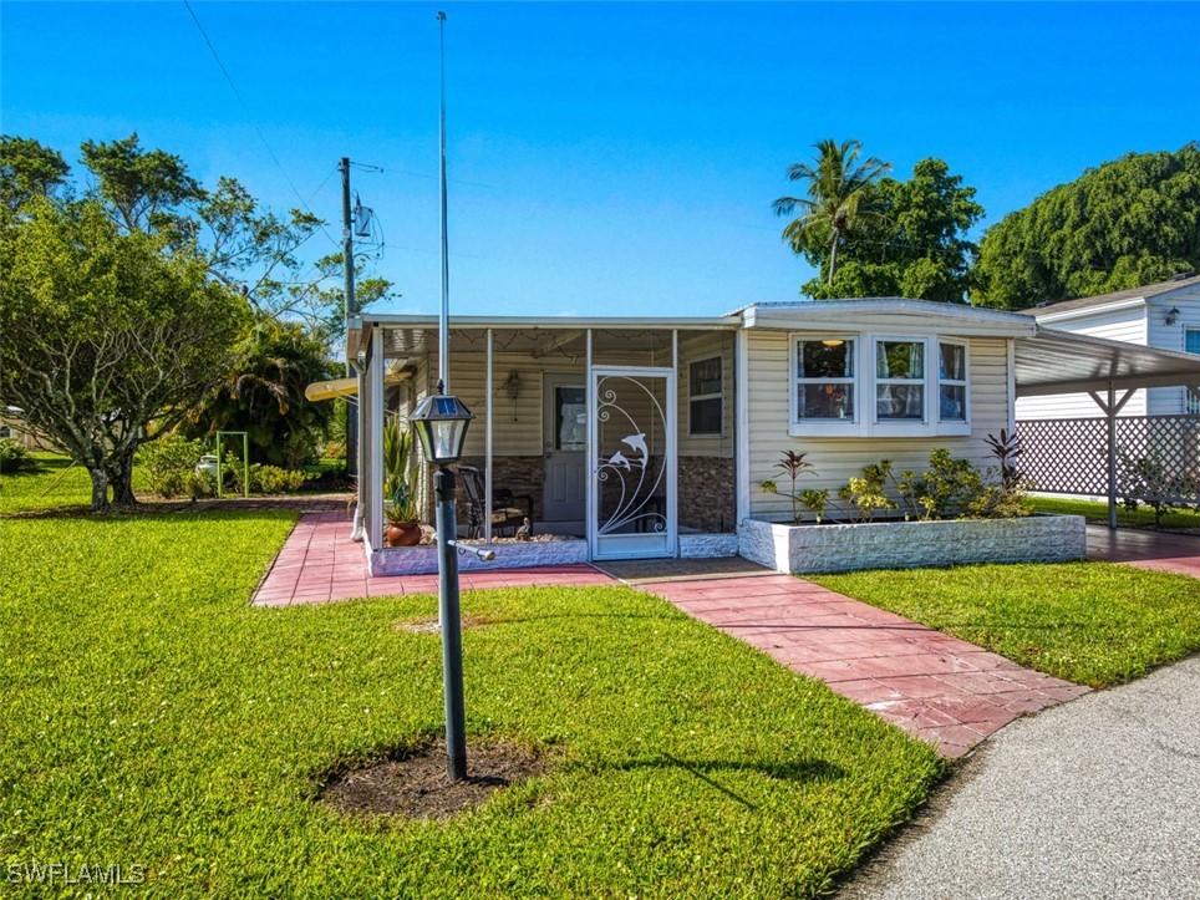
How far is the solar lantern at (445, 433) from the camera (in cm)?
362.9
